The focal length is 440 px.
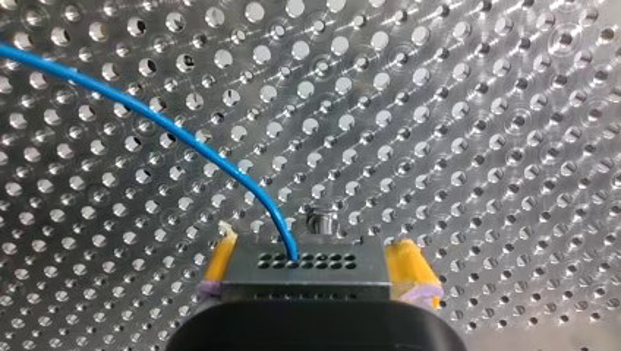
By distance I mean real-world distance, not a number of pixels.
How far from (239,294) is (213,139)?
15.2 cm

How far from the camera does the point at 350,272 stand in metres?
0.11

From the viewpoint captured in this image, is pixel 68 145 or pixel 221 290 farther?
pixel 68 145

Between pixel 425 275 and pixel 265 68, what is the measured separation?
15.1cm

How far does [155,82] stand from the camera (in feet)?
0.77

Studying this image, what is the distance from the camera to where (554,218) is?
0.26m

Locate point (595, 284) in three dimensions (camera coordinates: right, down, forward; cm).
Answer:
(17.9, 6.1, 28.0)

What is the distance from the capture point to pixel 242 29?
0.22 metres

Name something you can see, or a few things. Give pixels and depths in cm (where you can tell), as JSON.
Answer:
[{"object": "post", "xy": [320, 220], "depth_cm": 25.8}, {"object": "blue cable", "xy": [147, 116]}]

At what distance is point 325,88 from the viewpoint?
0.762 ft

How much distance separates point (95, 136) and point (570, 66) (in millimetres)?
255

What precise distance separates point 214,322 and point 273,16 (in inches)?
6.91

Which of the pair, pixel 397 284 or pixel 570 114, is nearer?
pixel 397 284

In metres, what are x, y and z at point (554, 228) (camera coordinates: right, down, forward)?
(0.144, 0.025, 0.264)

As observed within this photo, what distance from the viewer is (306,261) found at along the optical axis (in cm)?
11.5

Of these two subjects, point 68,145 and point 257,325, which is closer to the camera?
point 257,325

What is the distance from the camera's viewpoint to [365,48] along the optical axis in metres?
0.22

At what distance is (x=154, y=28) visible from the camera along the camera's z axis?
222mm
